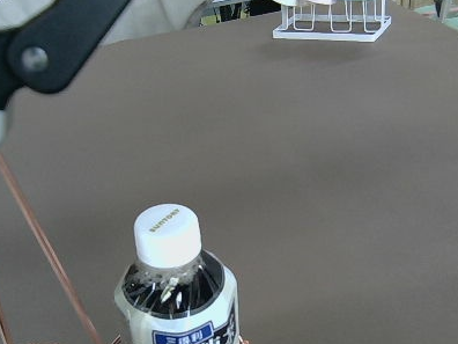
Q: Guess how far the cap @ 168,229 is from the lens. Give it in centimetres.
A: It's roughly 24.4 cm from the lens.
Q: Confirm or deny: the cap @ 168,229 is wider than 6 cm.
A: no
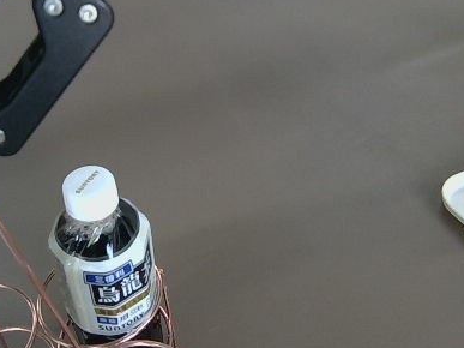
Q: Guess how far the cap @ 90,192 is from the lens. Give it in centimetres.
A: It's roughly 30.6 cm from the lens.
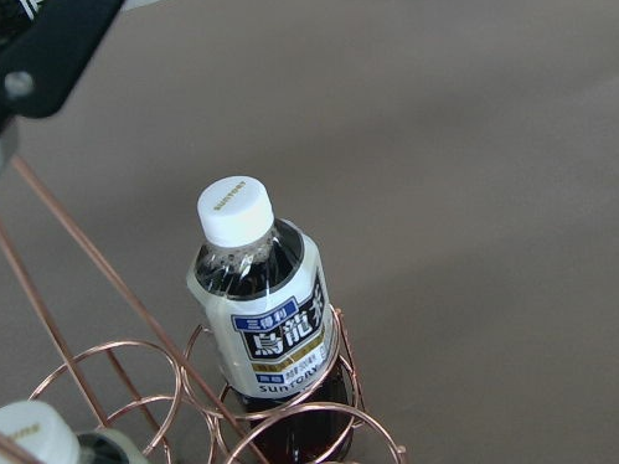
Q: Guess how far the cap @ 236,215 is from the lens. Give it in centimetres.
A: It's roughly 23.8 cm from the lens.
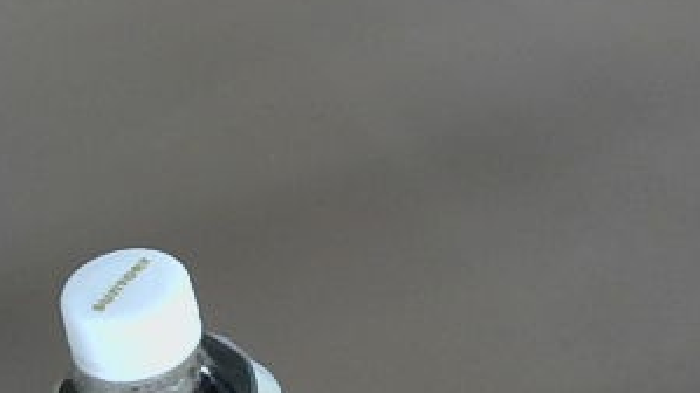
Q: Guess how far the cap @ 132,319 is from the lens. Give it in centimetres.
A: It's roughly 24.0 cm from the lens.
